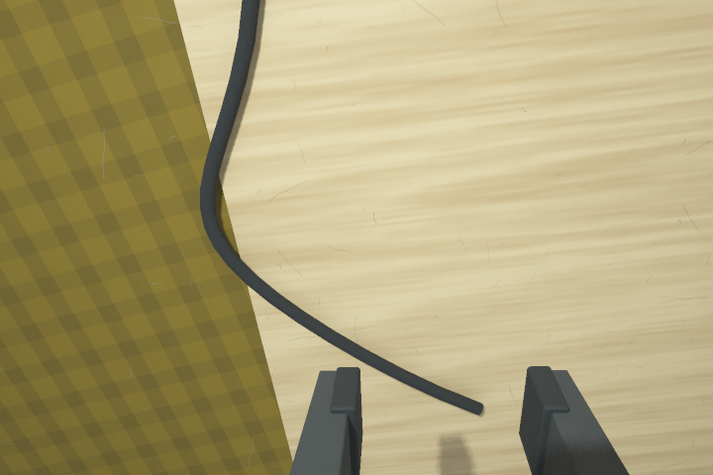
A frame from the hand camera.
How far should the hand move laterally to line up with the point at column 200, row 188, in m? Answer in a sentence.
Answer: Taken left-right from the claw, the point at column 200, row 188 is located 0.101 metres to the left.
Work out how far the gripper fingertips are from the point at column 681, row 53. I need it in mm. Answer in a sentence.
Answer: Measured at the fingertips, my distance to the point at column 681, row 53 is 181 millimetres.
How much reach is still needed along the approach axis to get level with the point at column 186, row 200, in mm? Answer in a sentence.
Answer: Looking down the gripper's axis, the fingertips are behind the point at column 186, row 200 by 118 millimetres.
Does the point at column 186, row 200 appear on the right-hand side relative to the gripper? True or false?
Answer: False.
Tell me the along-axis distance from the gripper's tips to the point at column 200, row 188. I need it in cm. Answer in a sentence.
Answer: Projected onto the approach axis, the distance from the fingertips to the point at column 200, row 188 comes to 11.2 centimetres.
